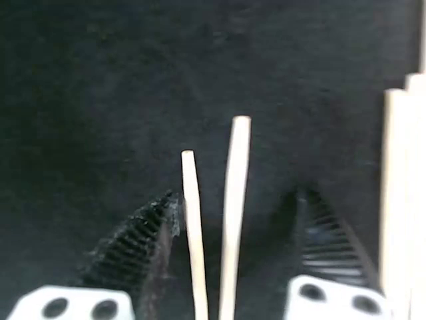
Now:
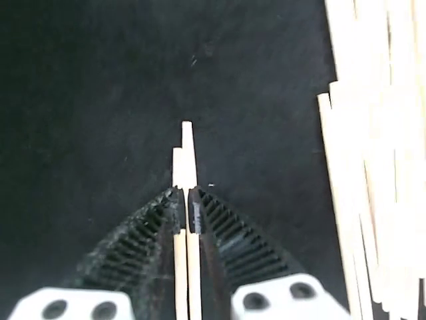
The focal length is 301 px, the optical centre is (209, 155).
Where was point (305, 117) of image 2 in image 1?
[366, 118]
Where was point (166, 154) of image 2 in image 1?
[178, 157]
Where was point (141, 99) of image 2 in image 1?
[147, 89]
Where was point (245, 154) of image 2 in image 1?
[279, 161]
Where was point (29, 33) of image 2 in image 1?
out of view
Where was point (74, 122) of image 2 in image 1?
[65, 115]
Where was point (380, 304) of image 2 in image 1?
out of view
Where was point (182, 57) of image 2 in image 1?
[202, 34]
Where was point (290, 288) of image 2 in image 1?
on the gripper
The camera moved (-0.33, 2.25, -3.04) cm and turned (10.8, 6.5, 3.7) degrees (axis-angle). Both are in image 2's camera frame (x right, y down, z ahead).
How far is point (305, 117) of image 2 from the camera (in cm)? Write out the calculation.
Match in image 1: (366, 118)
Lens distortion: small
Without the rotation = (366, 118) rotated by (-10.8, -6.5, -3.7) degrees = (323, 167)
Parallax in y = 167 - 117 = 50 px
Pixels from centre = 167 - 155 = 12 px
Depth = (focal length × move down - pixels from centre × move ahead) / parallax = (301 × 2.25 - 12 × (-3.04)) / 50 = (677.25 - (-36.48)) / 50 = 713.73 / 50 = 14.3 cm
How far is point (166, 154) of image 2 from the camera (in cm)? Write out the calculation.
Match in image 1: (178, 157)
Lens distortion: small
Without the rotation = (178, 157) rotated by (-10.8, -6.5, -3.7) degrees = (144, 218)
Parallax in y = 218 - 154 = 64 px
Pixels from centre = 218 - 155 = 63 px
Depth = (focal length × move down - pixels from centre × move ahead) / parallax = (301 × 2.25 - 63 × (-3.04)) / 64 = (677.25 - (-191.52)) / 64 = 868.77 / 64 = 13.6 cm
